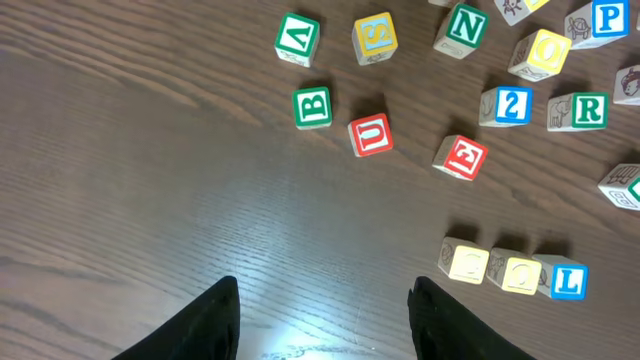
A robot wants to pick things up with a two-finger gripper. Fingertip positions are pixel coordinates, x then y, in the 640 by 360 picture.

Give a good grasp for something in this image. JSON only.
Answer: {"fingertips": [[492, 53], [570, 66]]}

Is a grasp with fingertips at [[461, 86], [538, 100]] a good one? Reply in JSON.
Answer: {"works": true}

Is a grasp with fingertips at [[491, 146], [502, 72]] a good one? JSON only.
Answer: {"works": true}

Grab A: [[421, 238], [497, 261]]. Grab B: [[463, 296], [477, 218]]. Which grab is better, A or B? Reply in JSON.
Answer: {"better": "B", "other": "blocked"}

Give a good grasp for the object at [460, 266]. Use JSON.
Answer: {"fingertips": [[442, 293], [473, 217]]}

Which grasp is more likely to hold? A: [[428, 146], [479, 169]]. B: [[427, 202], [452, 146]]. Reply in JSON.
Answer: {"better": "A", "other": "finger_hits_object"}

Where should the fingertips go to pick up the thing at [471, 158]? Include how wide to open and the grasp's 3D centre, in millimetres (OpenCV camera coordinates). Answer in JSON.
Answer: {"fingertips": [[416, 141], [490, 175]], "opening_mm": 75, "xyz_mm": [119, -20, 294]}

